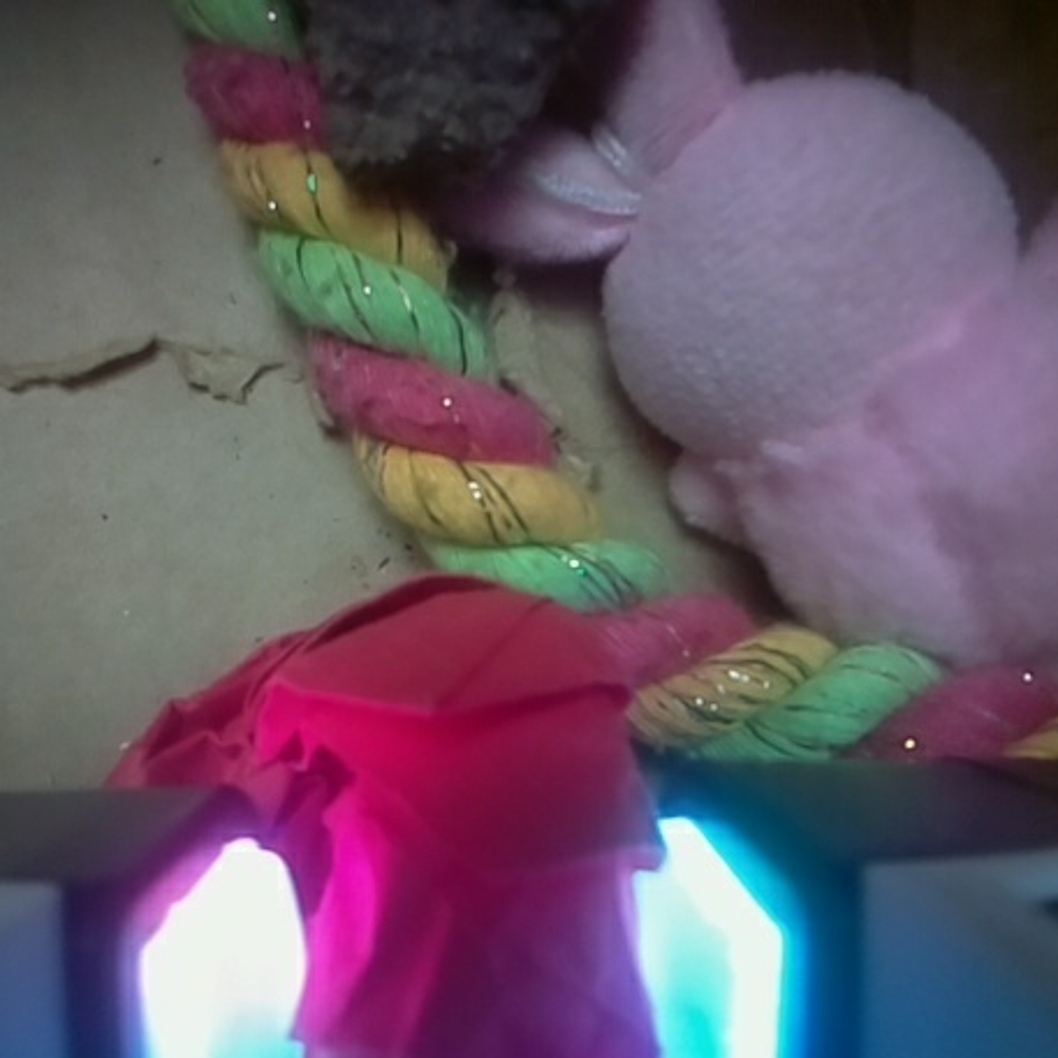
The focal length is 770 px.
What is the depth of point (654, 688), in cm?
7.5
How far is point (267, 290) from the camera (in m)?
0.086
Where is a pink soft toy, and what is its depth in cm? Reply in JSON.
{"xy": [934, 415], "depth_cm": 6.2}
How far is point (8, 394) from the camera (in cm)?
8.1
